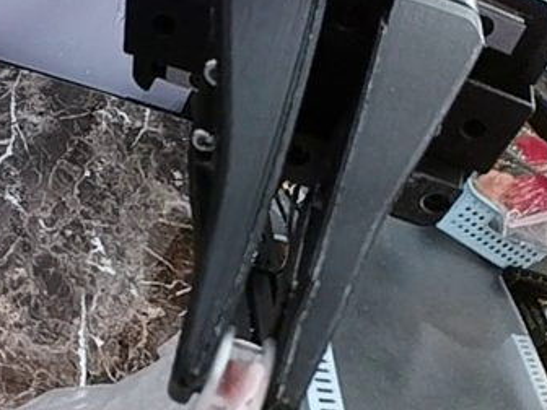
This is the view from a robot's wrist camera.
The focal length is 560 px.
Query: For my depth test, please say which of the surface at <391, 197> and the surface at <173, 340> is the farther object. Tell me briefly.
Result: The surface at <173, 340>, it's more distant.
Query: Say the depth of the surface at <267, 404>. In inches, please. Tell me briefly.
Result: Estimated at 3.2 inches.
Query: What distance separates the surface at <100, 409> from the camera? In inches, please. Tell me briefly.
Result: Estimated at 14.8 inches.
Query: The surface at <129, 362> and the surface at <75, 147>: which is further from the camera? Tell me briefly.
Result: The surface at <75, 147>, I'd say.
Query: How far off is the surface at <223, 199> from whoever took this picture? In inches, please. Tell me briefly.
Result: It's about 3.3 inches away.
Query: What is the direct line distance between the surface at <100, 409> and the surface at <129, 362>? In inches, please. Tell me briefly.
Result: The distance is about 2.1 inches.
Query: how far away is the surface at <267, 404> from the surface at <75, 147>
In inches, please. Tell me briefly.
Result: Around 21.3 inches, point to point.
